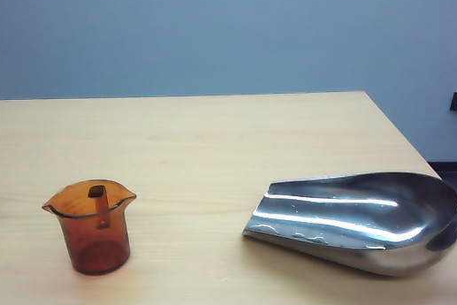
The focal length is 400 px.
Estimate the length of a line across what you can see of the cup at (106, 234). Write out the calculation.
True size ≈ 7.9 cm
Edges: (79, 182), (122, 265)
Size in the image = √((122 − 79)² + (265 − 182)²) = 93 px
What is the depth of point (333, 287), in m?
0.308
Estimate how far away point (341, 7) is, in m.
1.619
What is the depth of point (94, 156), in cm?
52.8
